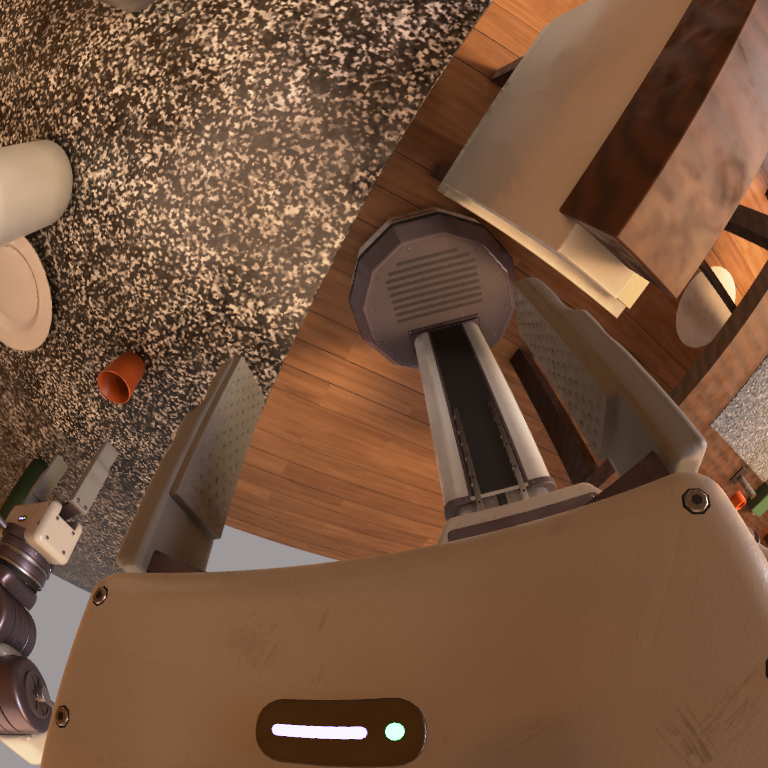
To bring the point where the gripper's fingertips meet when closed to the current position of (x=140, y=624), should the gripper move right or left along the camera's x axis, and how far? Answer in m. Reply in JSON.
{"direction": "left", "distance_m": 0.036}

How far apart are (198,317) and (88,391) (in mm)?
274

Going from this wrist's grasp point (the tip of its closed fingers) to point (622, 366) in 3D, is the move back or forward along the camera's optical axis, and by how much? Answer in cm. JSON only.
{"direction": "back", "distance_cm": 6.7}

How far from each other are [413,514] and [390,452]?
520 millimetres

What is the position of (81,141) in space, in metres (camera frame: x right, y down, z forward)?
(-0.371, -0.297, 0.313)

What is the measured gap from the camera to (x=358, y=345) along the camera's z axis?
4.968ft

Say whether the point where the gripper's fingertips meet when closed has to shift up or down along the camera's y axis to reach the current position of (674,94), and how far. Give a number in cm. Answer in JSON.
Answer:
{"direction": "up", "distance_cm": 19.1}

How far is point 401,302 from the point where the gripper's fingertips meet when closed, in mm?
1033

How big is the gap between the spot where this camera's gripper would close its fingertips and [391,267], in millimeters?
996

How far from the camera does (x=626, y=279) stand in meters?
0.292

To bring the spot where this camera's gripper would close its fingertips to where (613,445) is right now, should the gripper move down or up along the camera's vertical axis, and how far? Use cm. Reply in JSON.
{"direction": "down", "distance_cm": 3.0}

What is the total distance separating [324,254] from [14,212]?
36.9cm

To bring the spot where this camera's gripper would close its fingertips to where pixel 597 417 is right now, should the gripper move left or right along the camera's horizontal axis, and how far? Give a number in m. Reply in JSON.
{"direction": "right", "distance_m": 0.052}

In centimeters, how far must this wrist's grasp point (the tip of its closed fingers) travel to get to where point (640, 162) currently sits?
22.7

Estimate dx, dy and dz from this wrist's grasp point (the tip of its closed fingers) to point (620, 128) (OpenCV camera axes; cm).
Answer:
(18.9, -18.7, 7.9)

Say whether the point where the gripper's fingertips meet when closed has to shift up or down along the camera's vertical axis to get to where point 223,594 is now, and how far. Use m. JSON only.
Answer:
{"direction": "down", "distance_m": 0.045}

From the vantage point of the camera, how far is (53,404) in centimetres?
53.4

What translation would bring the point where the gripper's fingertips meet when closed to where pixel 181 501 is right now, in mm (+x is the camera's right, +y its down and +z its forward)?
(-52, 46, -54)

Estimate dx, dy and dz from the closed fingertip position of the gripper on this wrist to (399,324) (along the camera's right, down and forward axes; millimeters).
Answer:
(49, -167, 1047)

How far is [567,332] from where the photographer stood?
0.097 m
